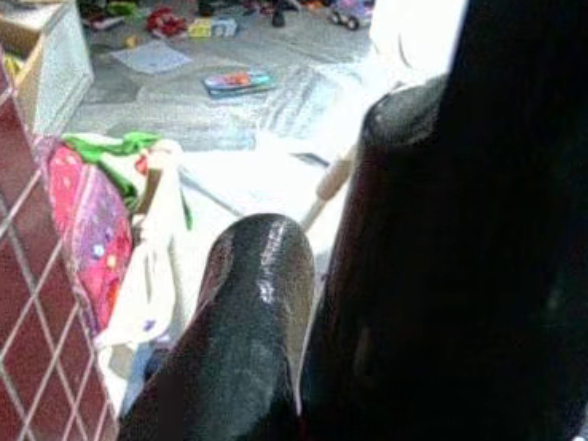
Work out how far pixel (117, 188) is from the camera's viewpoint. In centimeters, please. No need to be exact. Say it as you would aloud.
Eighty-three centimetres.
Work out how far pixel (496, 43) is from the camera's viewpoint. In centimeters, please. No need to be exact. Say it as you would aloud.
Five centimetres.
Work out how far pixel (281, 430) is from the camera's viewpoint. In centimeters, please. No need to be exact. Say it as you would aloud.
Six centimetres.
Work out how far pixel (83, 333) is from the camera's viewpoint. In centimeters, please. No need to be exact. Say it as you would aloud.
Forty-five centimetres.
